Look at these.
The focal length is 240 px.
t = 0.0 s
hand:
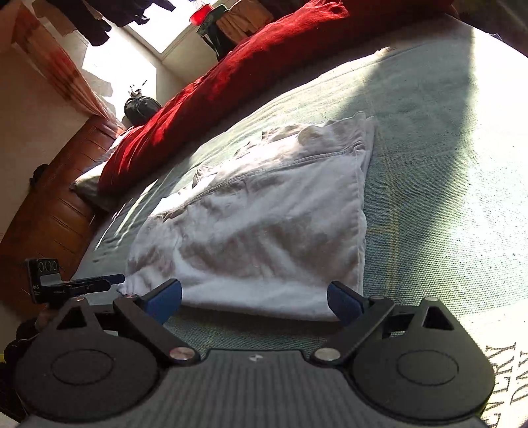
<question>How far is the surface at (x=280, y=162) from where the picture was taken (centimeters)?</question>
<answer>The camera is 30.2 cm from the surface at (x=280, y=162).</answer>
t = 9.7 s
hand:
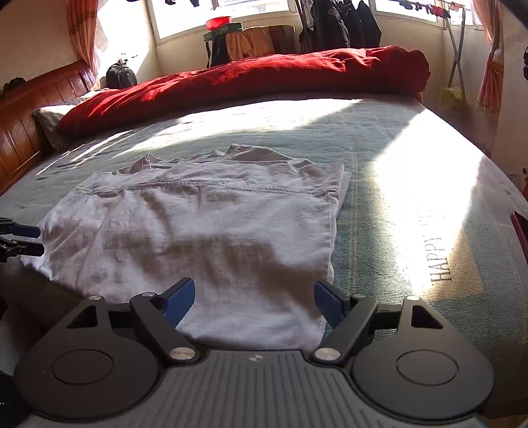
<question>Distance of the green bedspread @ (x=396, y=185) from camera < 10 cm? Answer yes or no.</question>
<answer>No</answer>
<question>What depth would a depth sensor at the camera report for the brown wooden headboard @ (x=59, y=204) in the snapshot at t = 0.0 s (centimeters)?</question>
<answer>The depth is 120.4 cm.</answer>
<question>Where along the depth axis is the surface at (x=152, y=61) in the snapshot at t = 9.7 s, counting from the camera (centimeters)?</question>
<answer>It's roughly 215.3 cm from the lens.</answer>
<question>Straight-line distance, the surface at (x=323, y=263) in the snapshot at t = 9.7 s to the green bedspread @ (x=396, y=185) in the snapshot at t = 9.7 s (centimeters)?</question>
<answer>Close to 15.6 cm.</answer>
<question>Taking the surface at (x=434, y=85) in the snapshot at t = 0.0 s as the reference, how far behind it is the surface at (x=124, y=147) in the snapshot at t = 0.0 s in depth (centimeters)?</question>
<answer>Approximately 94.7 cm.</answer>
